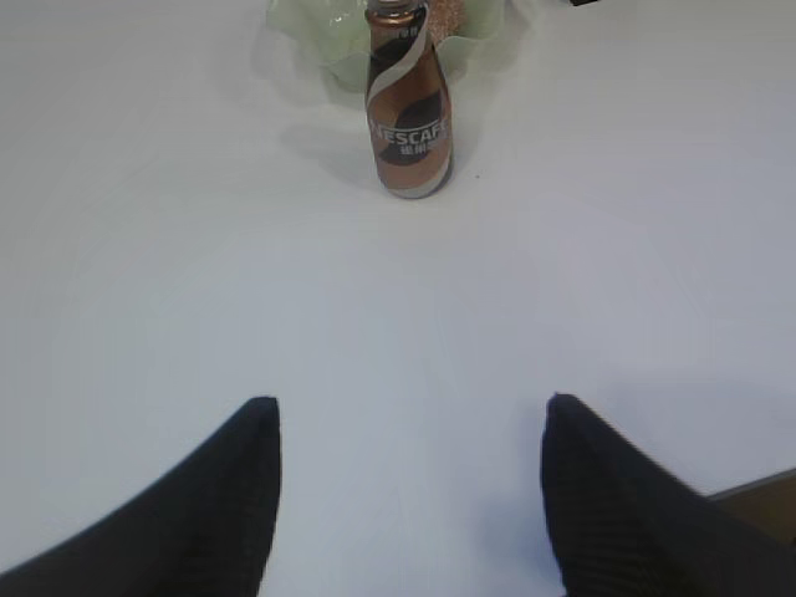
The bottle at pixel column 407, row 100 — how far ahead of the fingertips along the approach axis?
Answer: 29.7 cm.
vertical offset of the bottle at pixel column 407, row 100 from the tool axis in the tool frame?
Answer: Up: 4.0 cm.
